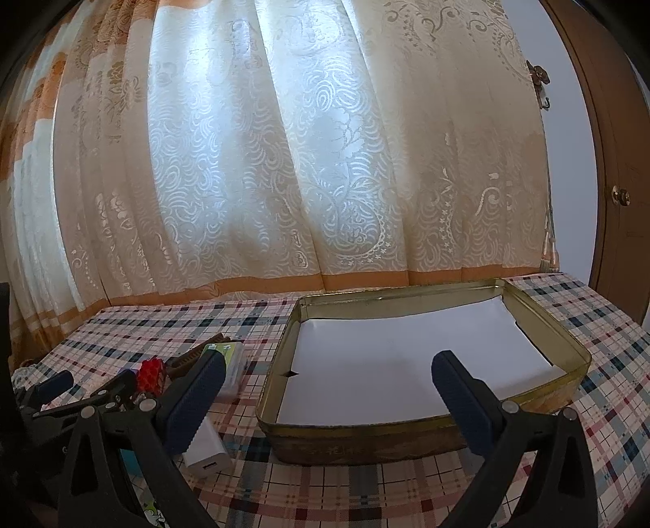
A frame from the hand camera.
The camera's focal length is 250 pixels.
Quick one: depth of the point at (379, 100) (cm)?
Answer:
~31.1 cm
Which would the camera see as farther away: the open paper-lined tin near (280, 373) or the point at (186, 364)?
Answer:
the point at (186, 364)
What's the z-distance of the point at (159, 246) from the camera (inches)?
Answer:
~16.2 in
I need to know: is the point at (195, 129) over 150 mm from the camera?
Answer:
yes
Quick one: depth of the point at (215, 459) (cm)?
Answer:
~13.9 cm
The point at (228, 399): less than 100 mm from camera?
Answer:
no
